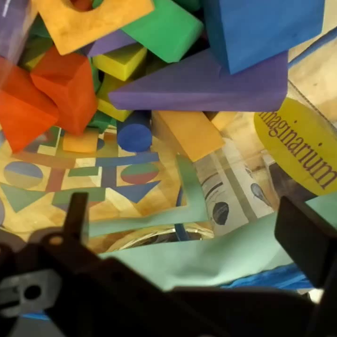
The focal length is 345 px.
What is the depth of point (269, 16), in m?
0.24
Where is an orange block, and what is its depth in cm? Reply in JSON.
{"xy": [97, 16], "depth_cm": 23.9}
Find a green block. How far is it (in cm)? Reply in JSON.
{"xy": [170, 30], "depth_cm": 25.1}
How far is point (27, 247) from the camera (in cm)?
11.8
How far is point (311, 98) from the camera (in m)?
0.46
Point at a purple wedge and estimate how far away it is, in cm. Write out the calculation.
Location: (205, 87)
Endpoints: (139, 78), (287, 81)
Apparent size = sqrt((287 - 139)**2 + (81 - 78)**2) = 148 px
True size ~ 12.1 cm
Depth = focal length * true size / apparent size = 345 * 12.1 / 148 = 28.2 cm
